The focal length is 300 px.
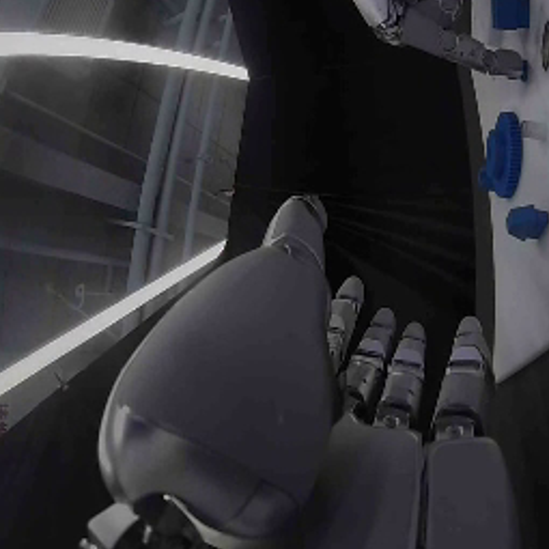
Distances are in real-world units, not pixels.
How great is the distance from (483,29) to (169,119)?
2122 millimetres

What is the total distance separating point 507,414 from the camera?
0.154 m

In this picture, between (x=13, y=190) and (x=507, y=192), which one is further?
(x=13, y=190)

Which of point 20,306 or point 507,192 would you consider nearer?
point 507,192

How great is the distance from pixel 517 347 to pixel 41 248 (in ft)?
7.351

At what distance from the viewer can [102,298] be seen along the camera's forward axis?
205.5 centimetres

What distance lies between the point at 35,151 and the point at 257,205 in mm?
1409

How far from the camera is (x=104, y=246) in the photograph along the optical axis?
196.9 centimetres

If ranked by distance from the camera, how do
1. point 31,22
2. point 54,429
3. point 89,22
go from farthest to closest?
point 89,22, point 31,22, point 54,429

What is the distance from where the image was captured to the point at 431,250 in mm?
887

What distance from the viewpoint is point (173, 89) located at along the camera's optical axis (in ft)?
6.371

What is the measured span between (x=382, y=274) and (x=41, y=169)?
1909mm

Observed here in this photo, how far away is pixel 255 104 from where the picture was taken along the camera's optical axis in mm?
1536

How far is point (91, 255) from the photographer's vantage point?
74.82 inches

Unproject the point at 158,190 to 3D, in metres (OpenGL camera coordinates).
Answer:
(-0.860, 0.482, -2.028)

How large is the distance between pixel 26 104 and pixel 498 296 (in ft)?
7.360

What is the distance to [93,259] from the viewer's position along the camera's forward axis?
1904mm

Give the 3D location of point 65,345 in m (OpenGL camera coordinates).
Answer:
(-1.016, -0.307, -1.224)

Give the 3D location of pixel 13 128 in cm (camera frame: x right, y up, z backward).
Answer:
(-162.0, 67.0, -128.7)

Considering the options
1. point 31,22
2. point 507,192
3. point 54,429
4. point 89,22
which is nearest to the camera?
point 507,192

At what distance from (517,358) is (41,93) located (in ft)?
7.471

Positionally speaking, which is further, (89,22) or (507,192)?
(89,22)

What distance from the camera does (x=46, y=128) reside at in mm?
1458
